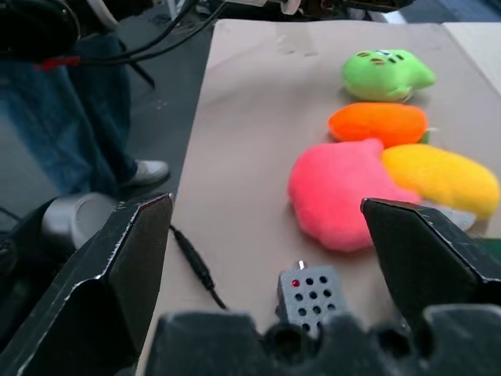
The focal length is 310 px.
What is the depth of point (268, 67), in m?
0.453
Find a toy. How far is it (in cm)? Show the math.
Pixel: (380, 74)
Edges: (343, 75), (434, 75)
Size in pixels = 434 - 343 = 91 px
Real size ≈ 11.5 cm
Depth = focal length * real size / size in pixels = 310 * 11.5 / 91 = 39.2 cm
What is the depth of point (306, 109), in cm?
39.0
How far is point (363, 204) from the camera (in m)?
0.102
